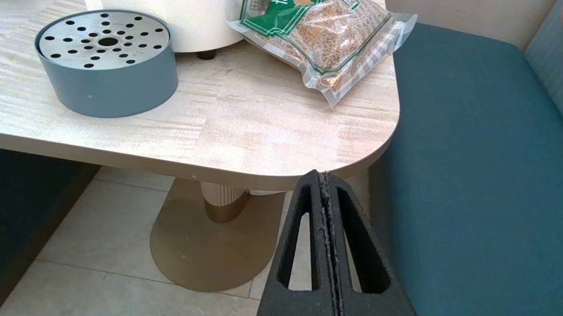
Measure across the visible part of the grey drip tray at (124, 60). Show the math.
Physical size ~ 11.0 cm
Opposite edges: (46, 72), (173, 53)
Apparent size = sqrt((173 - 46)**2 + (72 - 53)**2) = 128 px
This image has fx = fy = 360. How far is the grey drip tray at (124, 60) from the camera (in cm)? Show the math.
Distance from the camera = focal length * physical size / apparent size = 360 * 11.0 / 128 = 30.9 cm
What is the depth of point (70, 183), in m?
1.02
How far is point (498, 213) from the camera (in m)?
0.67
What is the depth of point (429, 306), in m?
0.54
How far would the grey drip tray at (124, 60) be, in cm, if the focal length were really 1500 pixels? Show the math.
Distance from the camera = focal length * physical size / apparent size = 1500 * 11.0 / 128 = 128.9 cm
